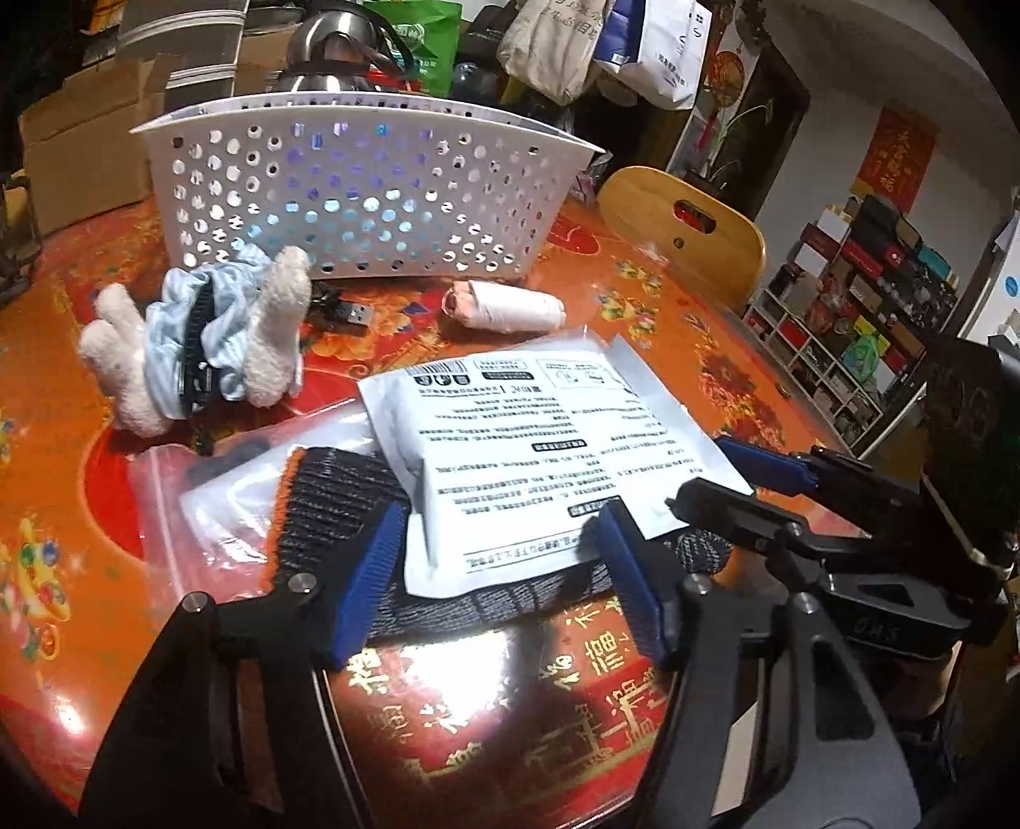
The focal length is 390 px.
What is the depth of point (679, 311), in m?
0.37
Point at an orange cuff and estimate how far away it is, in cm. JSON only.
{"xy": [332, 498], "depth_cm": 11.3}
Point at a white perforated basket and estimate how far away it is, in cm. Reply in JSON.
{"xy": [357, 192], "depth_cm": 18.6}
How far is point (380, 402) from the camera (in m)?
0.15
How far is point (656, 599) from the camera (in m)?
0.07
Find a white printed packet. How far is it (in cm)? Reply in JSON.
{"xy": [549, 447], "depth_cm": 14.6}
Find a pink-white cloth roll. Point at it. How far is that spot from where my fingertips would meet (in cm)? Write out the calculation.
Where the fingertips would meet: at (499, 505), depth ≈ 13.1 cm
Pink-white cloth roll: at (510, 307), depth ≈ 23.0 cm
Forward = object depth - fingertip depth = 23.0 - 13.1 = 9.9 cm
Right of the fingertips ≈ 0.7 cm
Down from the fingertips ≈ -9.2 cm
Total distance = √(forward² + right² + down²) = √(9.9² + 0.7² + (-9.2)²) = 13.5 cm
